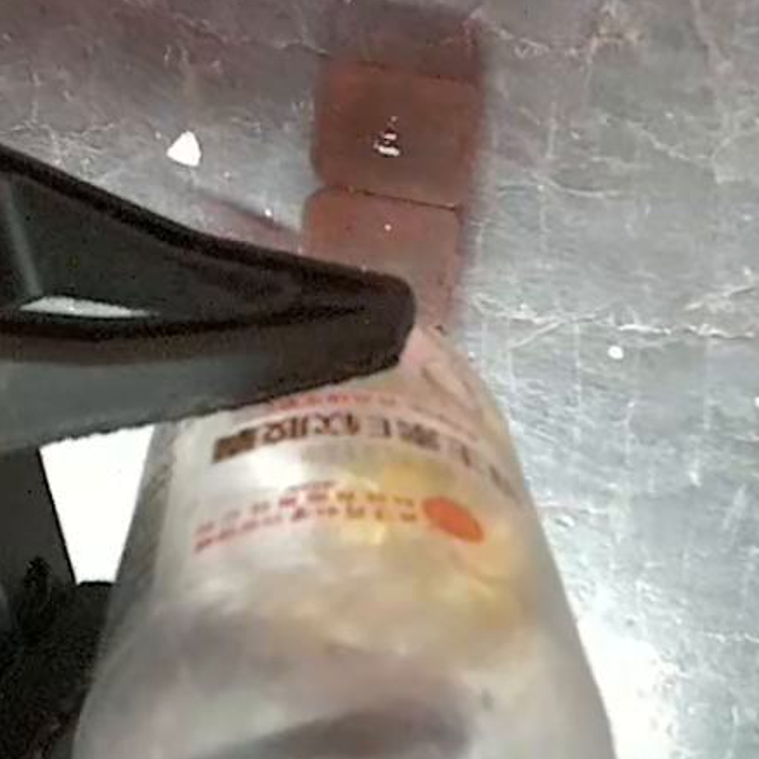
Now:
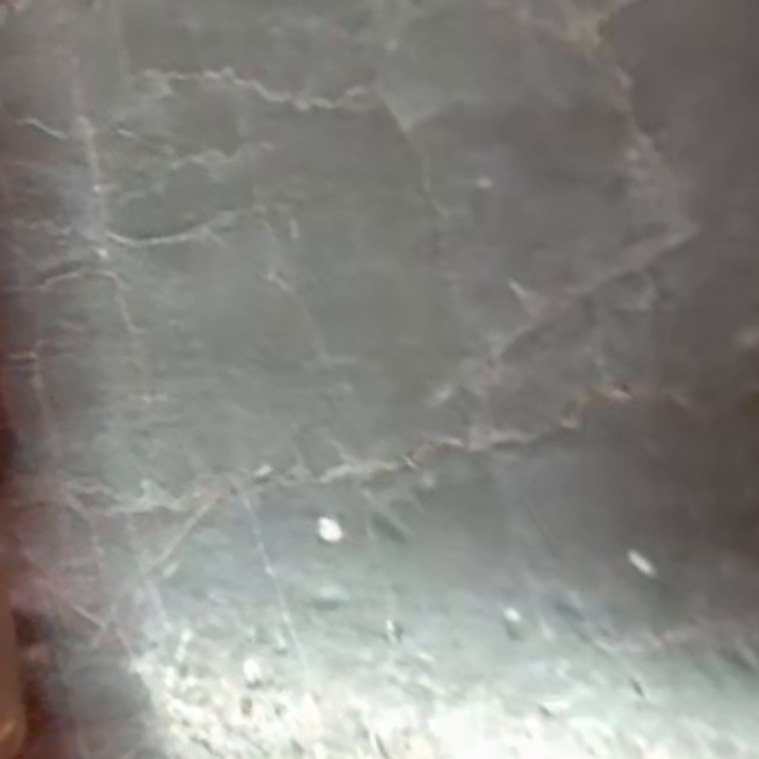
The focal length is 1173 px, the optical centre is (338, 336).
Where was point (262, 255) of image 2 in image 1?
[626, 216]
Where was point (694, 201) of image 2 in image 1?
out of view
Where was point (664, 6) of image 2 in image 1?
out of view
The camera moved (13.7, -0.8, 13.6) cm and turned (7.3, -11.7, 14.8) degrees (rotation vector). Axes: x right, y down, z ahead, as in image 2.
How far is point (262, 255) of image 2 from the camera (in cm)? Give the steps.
In image 1: (626, 216)
Lens distortion: small
Corrected for the turn = (626, 216) rotated by (-7.3, 11.7, -14.8) degrees = (866, 255)
Shift in x = 866 - 262 = 604 px
Pixels from centre = 866 - 338 = 528 px
Depth = (focal length * move right - pixels from centre * move ahead) / shift = (1173 * 13.7 - 528 * 13.6) / 604 = (16070.1 - 7180.8) / 604 = 8889.3 / 604 = 14.7 cm
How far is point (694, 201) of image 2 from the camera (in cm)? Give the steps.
In image 1: out of view, so can't triangulate
Depth ≈ 12.8 cm
